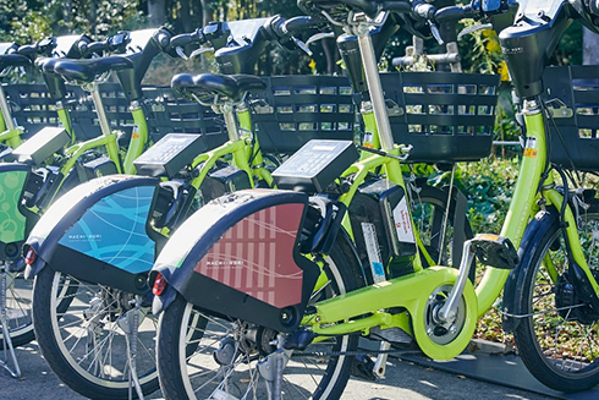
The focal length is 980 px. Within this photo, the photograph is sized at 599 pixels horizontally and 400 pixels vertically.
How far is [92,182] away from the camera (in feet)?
12.7

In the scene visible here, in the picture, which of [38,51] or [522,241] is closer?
[522,241]

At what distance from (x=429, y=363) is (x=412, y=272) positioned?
1031mm

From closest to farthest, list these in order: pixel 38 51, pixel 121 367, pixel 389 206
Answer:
1. pixel 389 206
2. pixel 121 367
3. pixel 38 51

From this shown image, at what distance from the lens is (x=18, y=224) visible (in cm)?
452

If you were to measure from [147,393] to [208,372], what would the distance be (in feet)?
2.28

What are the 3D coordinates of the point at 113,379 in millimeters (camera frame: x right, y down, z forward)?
(-748, 720, 3927)

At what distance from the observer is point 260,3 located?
23.0 metres

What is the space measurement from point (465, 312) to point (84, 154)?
2369 mm

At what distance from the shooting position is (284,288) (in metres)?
3.13

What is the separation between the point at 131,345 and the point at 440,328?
1.17m

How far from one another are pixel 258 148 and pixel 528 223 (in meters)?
1.23

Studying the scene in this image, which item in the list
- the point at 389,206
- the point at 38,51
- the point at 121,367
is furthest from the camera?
the point at 38,51

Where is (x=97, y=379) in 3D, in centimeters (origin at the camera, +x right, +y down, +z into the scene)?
(-80, 71, 385)

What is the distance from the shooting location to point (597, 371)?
4.06 metres

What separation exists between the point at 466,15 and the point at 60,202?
1.74 meters

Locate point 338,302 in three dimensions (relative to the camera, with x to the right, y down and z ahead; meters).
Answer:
(0.13, 0.34, 3.28)

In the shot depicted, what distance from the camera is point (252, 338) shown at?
3.15 metres

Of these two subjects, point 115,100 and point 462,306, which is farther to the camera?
point 115,100

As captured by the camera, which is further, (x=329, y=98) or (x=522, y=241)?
(x=329, y=98)

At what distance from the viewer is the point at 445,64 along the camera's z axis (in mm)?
4336

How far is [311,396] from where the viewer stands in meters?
3.51

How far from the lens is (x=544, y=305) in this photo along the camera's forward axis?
4.11 m
